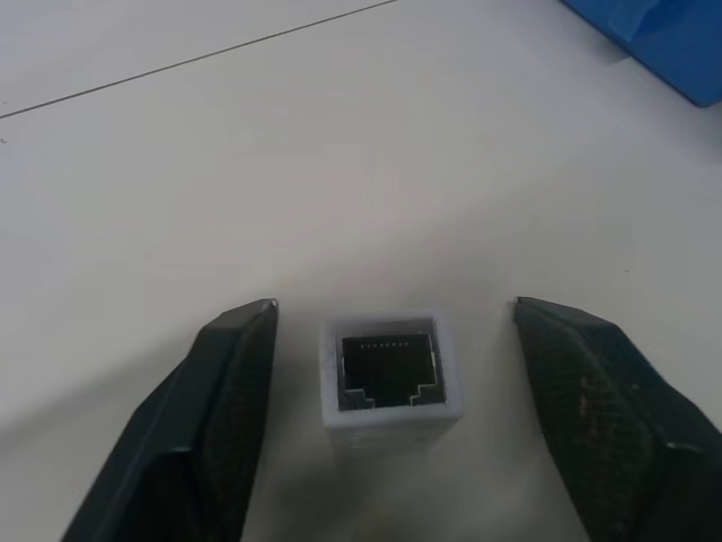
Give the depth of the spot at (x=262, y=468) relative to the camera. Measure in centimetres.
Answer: approximately 8.5 cm
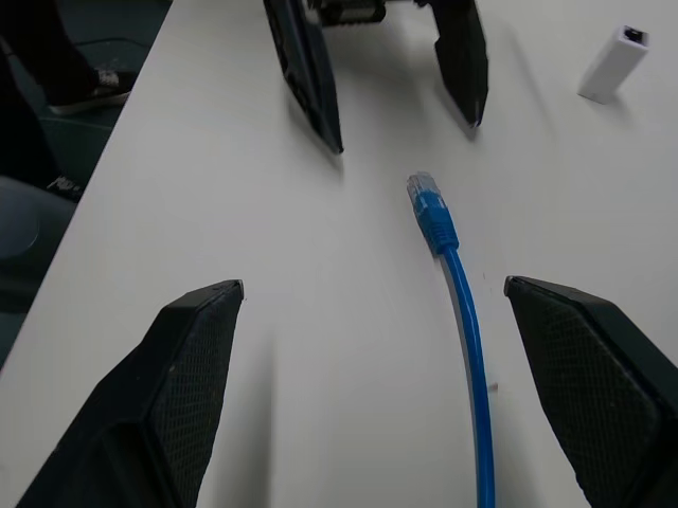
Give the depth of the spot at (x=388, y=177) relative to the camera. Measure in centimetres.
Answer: approximately 20.0 cm
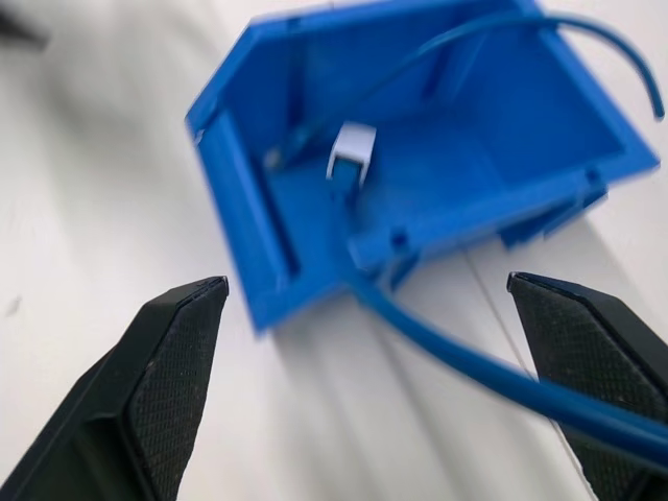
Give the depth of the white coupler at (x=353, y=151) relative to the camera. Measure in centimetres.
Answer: approximately 22.0 cm
